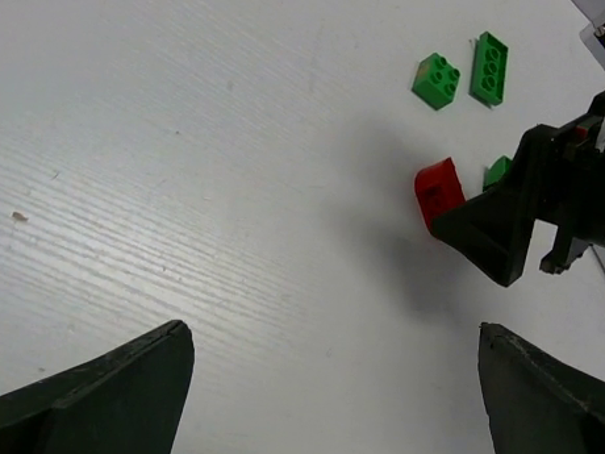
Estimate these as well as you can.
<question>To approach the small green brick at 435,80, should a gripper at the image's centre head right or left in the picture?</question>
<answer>right</answer>
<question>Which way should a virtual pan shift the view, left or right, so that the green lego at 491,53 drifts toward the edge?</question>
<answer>left</answer>
